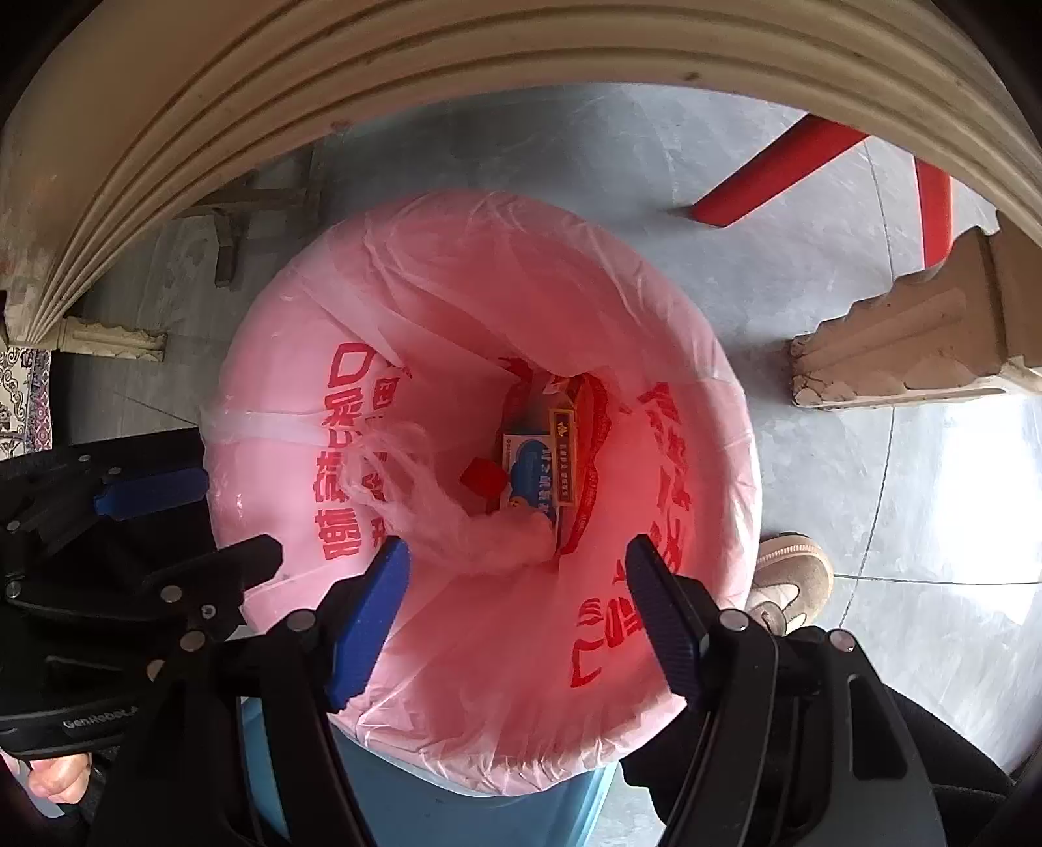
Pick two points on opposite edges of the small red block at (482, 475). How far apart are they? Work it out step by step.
Actual size ≈ 4.1 cm
Opposite edges: (467, 466), (504, 489)
Size in the image = √((504 − 467)² + (489 − 466)²) = 44 px
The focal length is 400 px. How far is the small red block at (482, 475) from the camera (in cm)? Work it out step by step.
Distance from the camera = focal length × actual size / size in the image = 400 × 4.1 / 44 = 37.3 cm
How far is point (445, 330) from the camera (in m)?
0.24
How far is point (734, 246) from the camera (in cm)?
34.4
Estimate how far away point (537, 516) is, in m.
0.36
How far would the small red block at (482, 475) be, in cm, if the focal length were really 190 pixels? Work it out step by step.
Distance from the camera = focal length × actual size / size in the image = 190 × 4.1 / 44 = 17.7 cm
